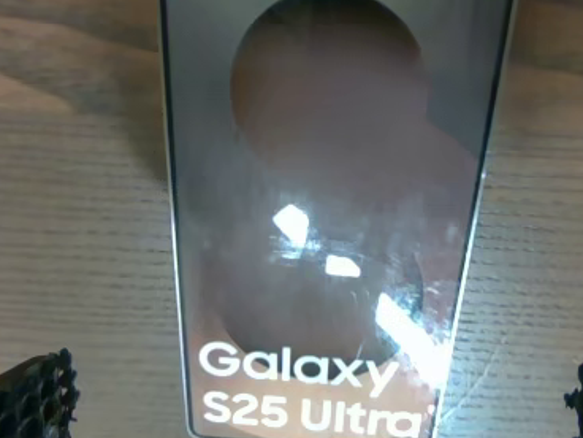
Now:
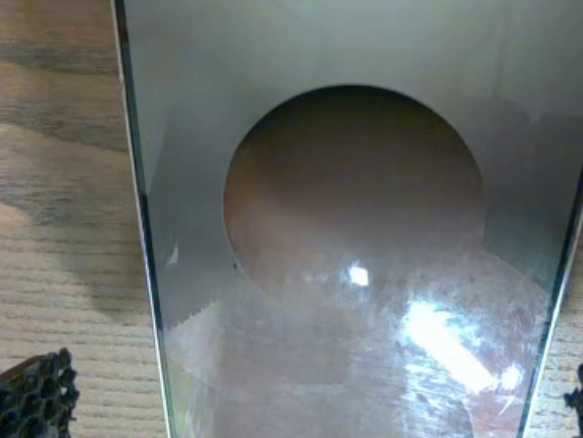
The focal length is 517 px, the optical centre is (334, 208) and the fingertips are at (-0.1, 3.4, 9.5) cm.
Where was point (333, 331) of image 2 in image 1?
[315, 195]
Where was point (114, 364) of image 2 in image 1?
[132, 238]
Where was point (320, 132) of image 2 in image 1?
[307, 32]
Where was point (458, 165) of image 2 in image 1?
[408, 60]
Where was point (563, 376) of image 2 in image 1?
[495, 245]
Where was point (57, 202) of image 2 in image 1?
[96, 93]
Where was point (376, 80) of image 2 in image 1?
out of view
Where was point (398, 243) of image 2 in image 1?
[364, 118]
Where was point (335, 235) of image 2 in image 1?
[316, 111]
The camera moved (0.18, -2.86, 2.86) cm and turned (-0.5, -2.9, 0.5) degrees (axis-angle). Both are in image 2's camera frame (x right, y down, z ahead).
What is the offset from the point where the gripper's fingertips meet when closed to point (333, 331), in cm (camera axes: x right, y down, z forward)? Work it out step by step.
In image 1: (315, 195)
Lens distortion: small
With the camera's turn undone = (315, 195) rotated by (0.5, 2.9, -0.5) degrees = (341, 191)
Parallax in y = 191 − 331 = -140 px
Pixels from centre = 191 − 208 = -17 px
Depth = (focal length × move down − pixels from centre × move ahead) / parallax = (517 × (-2.86) − (-17) × 2.86) / (-140) = (-1478.62 − (-48.62)) / (-140) = -1430 / (-140) = 10.2 cm
Right of the camera = (x − centre x) × depth / focal length = (333 − 334) × 10.2 / 517 = 0.0 cm
Down from the camera = (y − centre y) × depth / focal length = (331 − 208) × 10.2 / 517 = 2.4 cm
Offset = (right, down, depth) − fingertips = (0.0, 2.4, 10.2) − (-0.1, 3.4, 9.5) = (0.1, -1.0, 0.7) cm
Between the fingers? maybe
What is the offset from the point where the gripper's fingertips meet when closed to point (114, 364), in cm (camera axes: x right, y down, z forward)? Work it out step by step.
In image 1: (132, 238)
Lens distortion: small
With the camera's turn undone = (132, 238) rotated by (0.5, 2.9, -0.5) degrees = (162, 235)
Parallax in y = 235 − 364 = -129 px
Pixels from centre = 235 − 208 = 27 px
Depth = (focal length × move down − pixels from centre × move ahead) / parallax = (517 × (-2.86) − 27 × 2.86) / (-129) = (-1478.62 − 77.22) / (-129) = -1555.84 / (-129) = 12.1 cm
Right of the camera = (x − centre x) × depth / focal length = (114 − 334) × 12.1 / 517 = -5.1 cm
Down from the camera = (y − centre y) × depth / focal length = (364 − 208) × 12.1 / 517 = 3.7 cm
Offset = (right, down, depth) − fingertips = (-5.1, 3.7, 12.1) − (-0.1, 3.4, 9.5) = (-5.0, 0.3, 2.6) cm
Between the fingers? no
